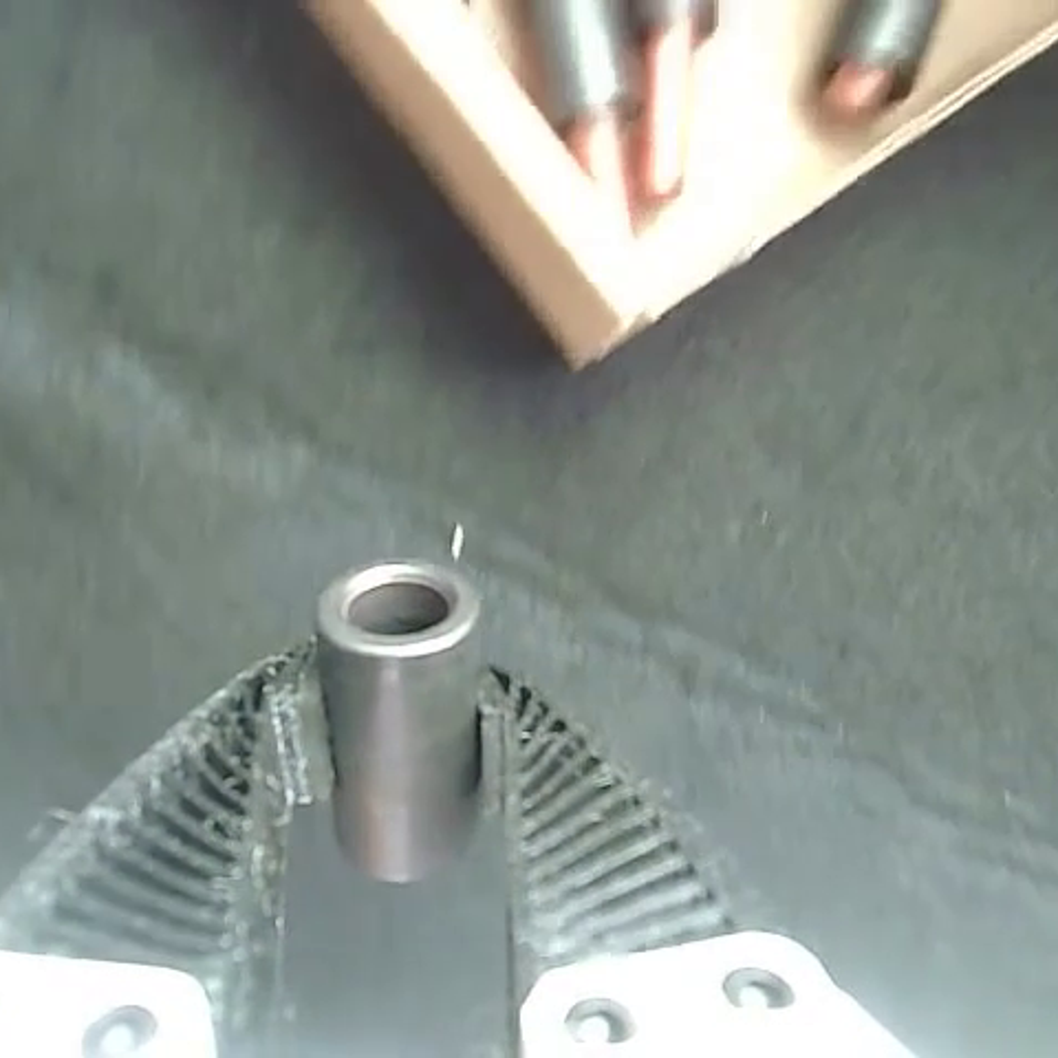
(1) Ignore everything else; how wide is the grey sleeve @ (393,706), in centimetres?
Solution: 1.8
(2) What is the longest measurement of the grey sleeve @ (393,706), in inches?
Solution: 1.7
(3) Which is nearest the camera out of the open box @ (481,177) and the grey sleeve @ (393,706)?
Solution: grey sleeve
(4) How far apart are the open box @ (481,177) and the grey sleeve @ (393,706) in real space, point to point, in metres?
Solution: 0.096
